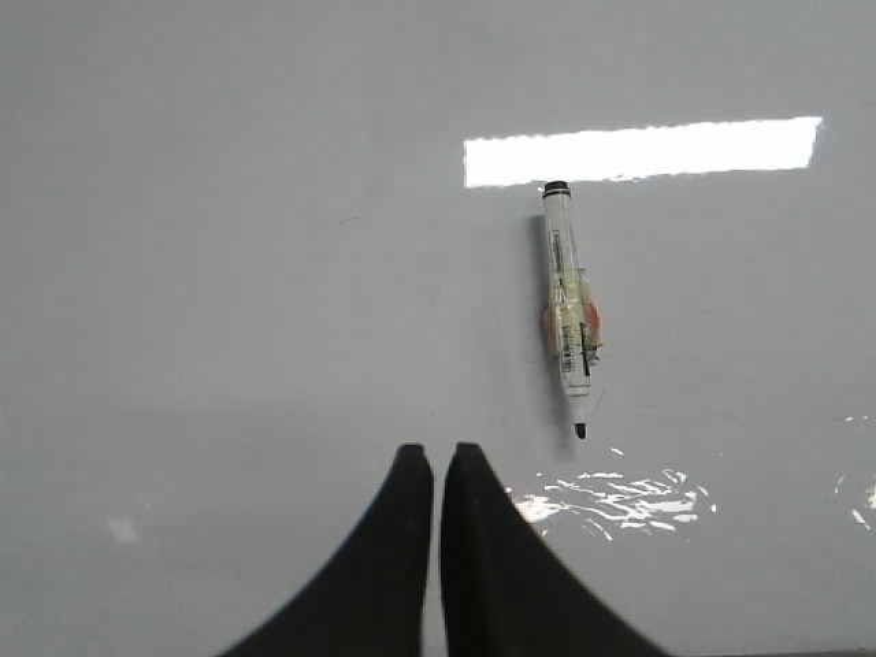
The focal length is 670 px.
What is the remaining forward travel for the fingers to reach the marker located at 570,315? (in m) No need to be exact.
Around 0.23m.
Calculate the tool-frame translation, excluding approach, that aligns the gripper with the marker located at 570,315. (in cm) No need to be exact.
7cm right / 6cm down.
